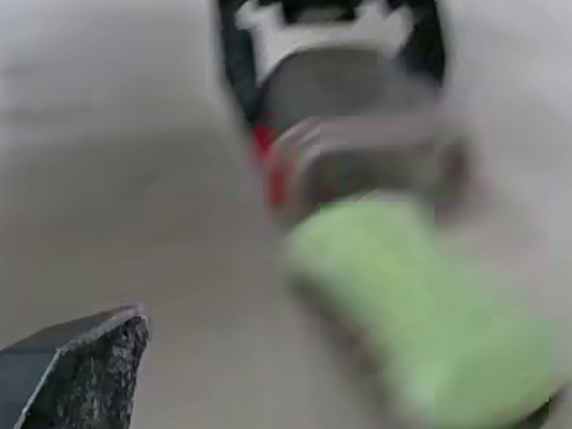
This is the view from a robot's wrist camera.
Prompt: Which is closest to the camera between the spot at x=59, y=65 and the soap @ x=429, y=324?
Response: the soap @ x=429, y=324

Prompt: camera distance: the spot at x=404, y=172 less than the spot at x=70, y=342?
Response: no

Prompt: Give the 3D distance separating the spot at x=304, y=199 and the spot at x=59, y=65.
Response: approximately 18.3 centimeters

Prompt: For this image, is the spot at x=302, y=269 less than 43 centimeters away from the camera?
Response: yes

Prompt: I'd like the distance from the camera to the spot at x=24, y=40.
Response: approximately 37.6 centimeters

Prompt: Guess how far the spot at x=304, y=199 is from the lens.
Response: approximately 23.1 centimeters

